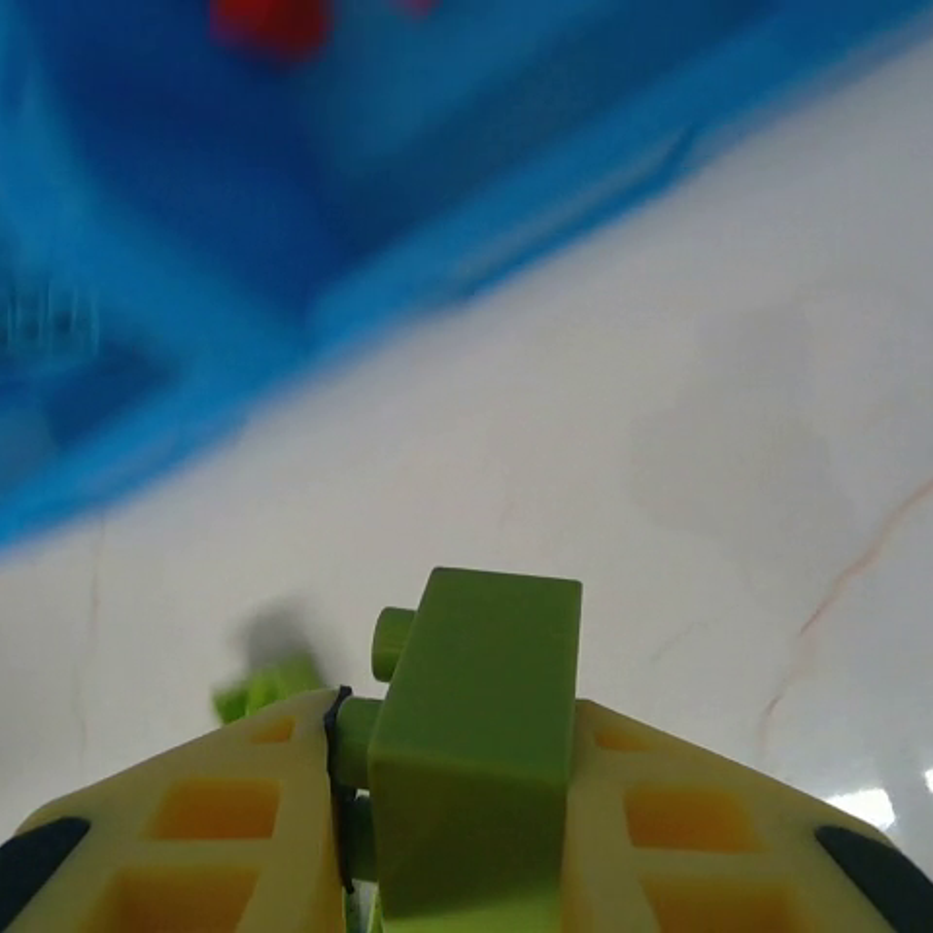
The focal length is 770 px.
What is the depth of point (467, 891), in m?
0.08
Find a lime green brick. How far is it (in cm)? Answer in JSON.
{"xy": [471, 743], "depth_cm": 7.1}
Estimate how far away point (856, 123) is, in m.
0.19
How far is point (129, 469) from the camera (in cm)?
23.3
